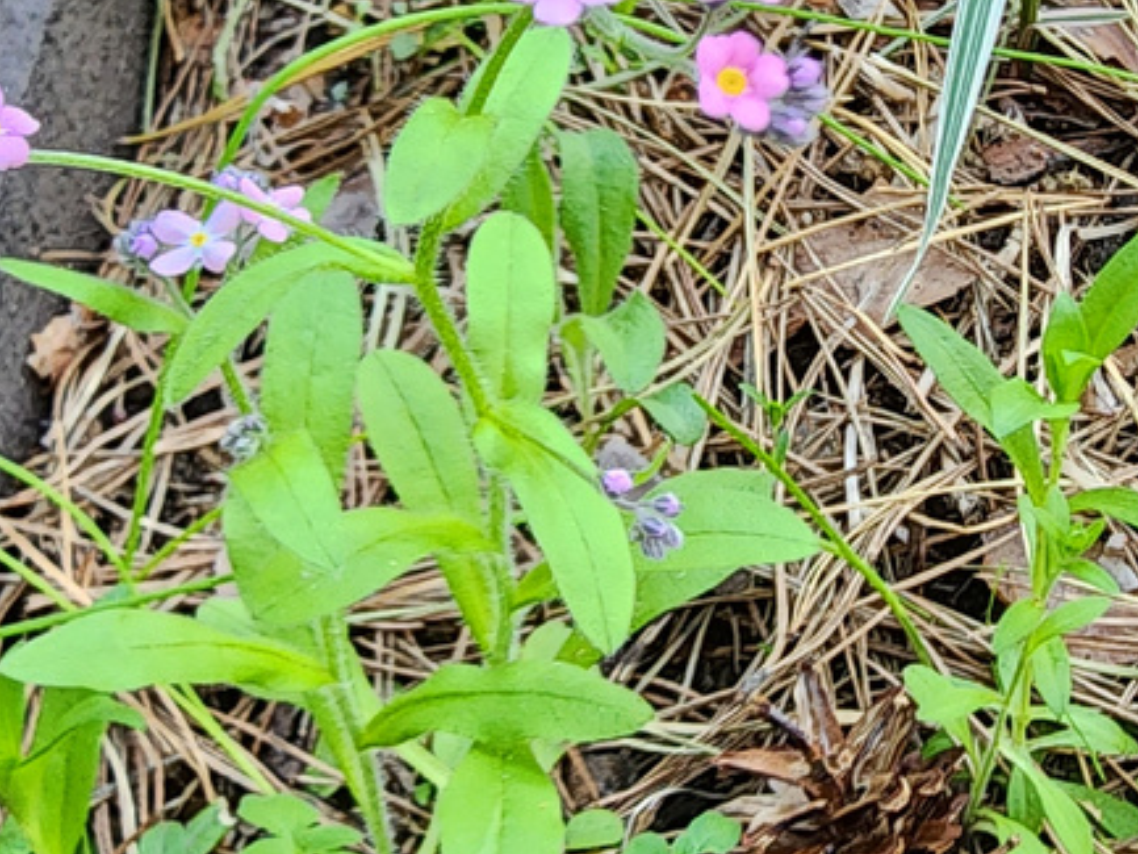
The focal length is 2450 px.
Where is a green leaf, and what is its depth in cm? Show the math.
Position in the image: (161, 655)
Endpoints: (6, 650), (321, 668)
Size in pixels = sqrt((321 - 6)**2 + (668 - 650)**2) = 316 px
Real size ~ 3.6 cm
Distance from the camera = focal length * real size / size in pixels = 2450 * 3.6 / 316 = 27.9 cm
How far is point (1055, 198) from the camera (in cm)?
40.9
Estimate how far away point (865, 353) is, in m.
0.40
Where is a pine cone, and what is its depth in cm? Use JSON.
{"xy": [844, 818], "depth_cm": 33.4}
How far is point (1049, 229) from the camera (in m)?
0.41
